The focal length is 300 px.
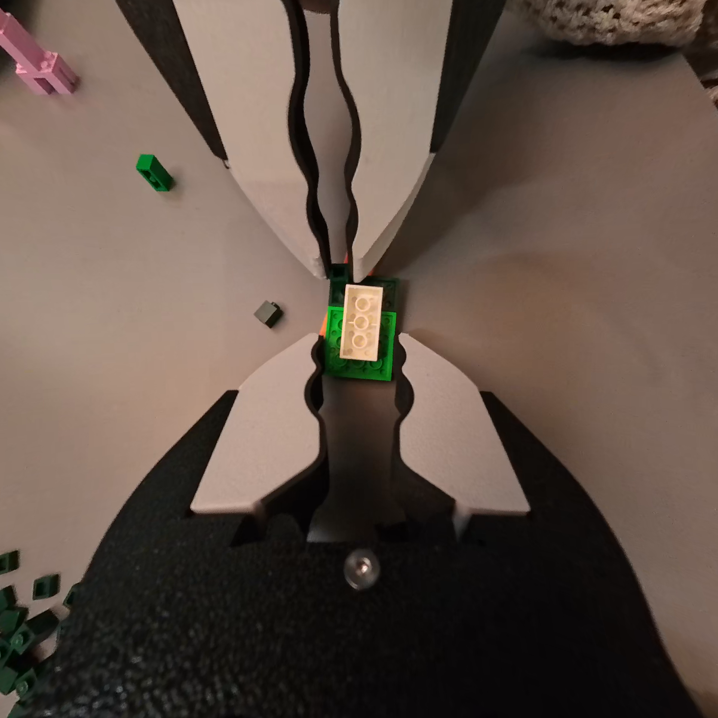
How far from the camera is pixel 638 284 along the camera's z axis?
0.488 ft

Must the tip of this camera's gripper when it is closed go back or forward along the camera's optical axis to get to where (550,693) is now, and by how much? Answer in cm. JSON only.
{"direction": "back", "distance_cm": 10.6}

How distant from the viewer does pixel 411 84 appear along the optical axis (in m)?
0.08

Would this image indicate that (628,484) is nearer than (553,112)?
Yes

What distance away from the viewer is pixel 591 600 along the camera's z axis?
0.162ft

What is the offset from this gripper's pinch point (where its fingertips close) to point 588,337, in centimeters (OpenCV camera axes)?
(11.0, -0.1, 0.0)

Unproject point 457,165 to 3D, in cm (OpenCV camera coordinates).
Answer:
(5.6, -11.0, 17.1)

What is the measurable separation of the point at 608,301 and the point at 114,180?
0.934ft

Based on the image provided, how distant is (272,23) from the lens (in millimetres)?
72

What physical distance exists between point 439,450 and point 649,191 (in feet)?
0.64

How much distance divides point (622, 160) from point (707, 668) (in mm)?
231

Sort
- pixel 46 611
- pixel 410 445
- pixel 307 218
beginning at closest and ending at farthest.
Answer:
1. pixel 410 445
2. pixel 307 218
3. pixel 46 611

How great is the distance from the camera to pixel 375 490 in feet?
0.44

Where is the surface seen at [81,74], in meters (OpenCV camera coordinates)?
(-0.189, -0.194, 0.205)

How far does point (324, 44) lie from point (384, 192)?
0.19 metres

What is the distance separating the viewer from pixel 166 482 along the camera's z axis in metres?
0.07

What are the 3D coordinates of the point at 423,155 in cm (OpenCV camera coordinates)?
(1.9, -6.1, 9.1)

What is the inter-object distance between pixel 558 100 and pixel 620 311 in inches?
5.25

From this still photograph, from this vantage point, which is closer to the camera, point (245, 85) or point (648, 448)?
point (245, 85)

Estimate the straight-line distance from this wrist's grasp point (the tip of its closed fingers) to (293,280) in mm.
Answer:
51

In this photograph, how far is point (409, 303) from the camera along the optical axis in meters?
0.15

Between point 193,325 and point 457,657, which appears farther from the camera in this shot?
point 193,325

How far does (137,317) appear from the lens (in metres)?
0.16

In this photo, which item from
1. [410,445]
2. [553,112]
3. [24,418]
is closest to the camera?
[410,445]

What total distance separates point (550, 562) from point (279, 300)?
0.15 meters

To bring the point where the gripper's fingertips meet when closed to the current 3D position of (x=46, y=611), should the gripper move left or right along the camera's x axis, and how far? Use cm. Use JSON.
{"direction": "left", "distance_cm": 13.2}

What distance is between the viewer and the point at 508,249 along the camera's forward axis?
0.16 m
